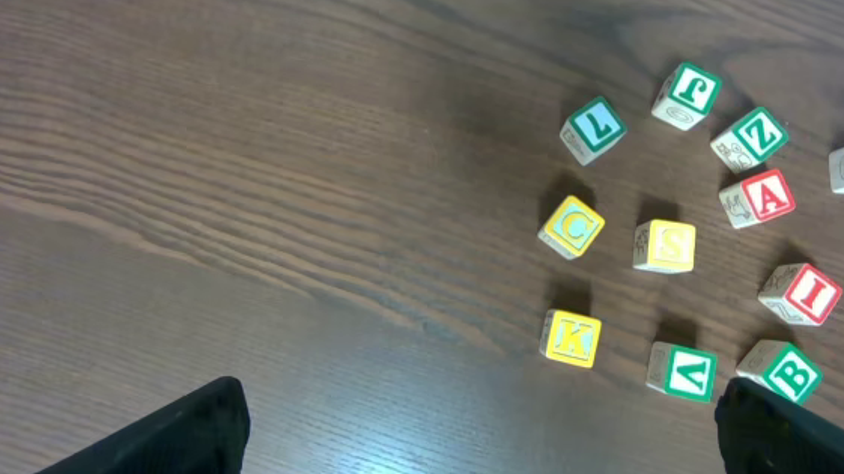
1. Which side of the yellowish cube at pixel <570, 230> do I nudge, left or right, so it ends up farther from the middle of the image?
left
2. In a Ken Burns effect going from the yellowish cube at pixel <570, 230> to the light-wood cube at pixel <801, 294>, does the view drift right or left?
right
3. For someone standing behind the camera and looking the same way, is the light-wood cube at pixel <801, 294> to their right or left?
right
